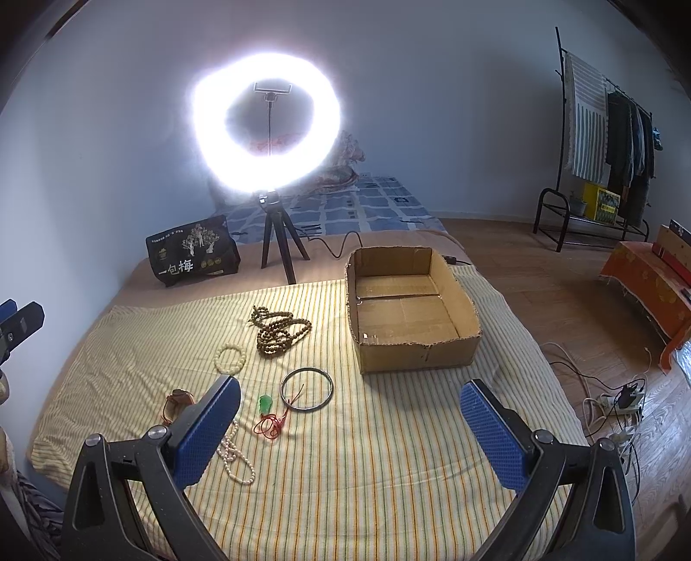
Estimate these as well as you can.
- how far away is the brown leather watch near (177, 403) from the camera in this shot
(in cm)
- The brown leather watch near (177, 403) sits about 30.3 cm away.
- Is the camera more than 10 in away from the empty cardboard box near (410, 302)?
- yes
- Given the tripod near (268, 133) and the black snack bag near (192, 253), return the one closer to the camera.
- The tripod is closer to the camera.
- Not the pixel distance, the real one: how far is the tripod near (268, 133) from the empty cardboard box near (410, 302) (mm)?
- That's roughly 412 mm.
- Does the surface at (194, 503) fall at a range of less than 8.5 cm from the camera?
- no
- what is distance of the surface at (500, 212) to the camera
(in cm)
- 176.6 cm, roughly.
